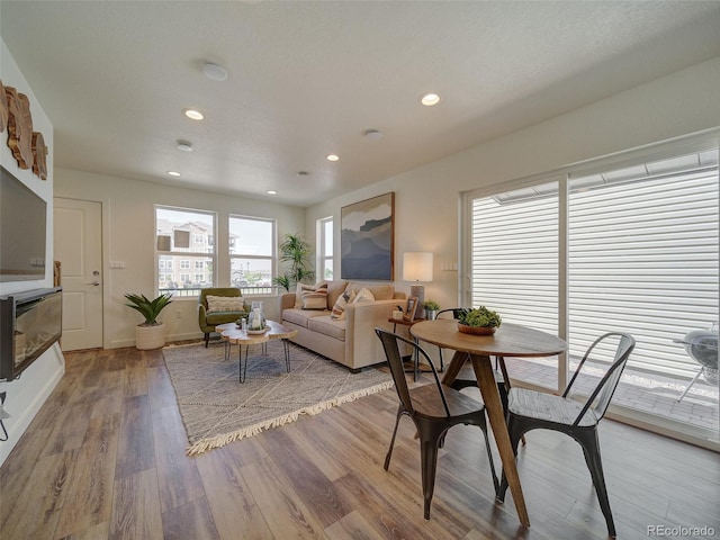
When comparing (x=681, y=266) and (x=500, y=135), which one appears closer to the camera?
(x=681, y=266)

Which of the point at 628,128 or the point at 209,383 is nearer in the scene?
the point at 628,128

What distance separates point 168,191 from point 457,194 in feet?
14.3

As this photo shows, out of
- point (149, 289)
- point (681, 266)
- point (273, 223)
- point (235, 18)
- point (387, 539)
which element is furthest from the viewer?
point (273, 223)

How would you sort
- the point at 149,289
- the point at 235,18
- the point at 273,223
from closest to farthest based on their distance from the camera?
the point at 235,18
the point at 149,289
the point at 273,223

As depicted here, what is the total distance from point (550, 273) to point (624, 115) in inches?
50.4

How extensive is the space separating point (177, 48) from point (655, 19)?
2.67m

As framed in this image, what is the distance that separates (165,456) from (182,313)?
336cm

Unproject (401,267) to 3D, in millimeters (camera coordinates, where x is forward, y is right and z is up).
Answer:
(3908, 573, 39)

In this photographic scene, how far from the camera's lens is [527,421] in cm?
133

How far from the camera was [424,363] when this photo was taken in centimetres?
339

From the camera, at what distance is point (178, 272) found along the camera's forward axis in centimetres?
464

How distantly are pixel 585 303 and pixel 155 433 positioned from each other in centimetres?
341

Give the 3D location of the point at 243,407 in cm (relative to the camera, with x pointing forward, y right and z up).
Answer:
(227, -94, -112)

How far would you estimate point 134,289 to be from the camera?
13.8 ft

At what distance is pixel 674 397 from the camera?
2.01 m

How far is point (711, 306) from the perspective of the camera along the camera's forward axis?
182 cm

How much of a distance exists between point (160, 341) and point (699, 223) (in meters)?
5.76

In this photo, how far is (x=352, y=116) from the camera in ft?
7.89

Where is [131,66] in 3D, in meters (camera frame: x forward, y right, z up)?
(1.85, -1.51, 1.34)

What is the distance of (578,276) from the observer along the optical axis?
7.77 feet

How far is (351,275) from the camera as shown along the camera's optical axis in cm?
466
